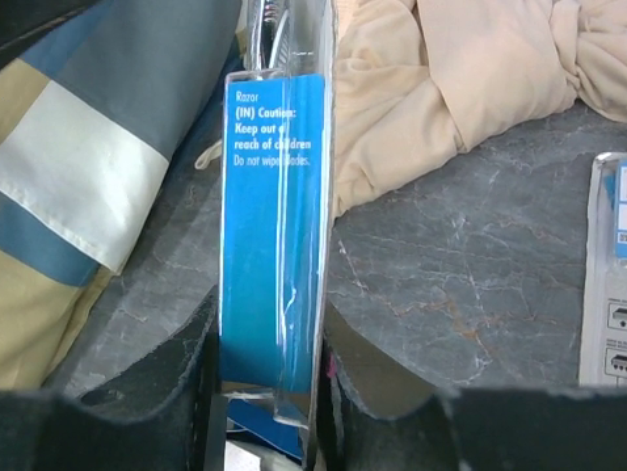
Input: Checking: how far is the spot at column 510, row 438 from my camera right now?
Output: 3.3cm
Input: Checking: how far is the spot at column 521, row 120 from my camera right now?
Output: 37.9cm
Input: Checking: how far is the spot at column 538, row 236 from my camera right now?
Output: 36.3cm
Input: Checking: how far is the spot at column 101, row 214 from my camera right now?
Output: 41.0cm
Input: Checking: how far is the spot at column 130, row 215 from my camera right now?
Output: 42.0cm
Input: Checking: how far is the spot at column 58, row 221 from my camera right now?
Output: 39.4cm
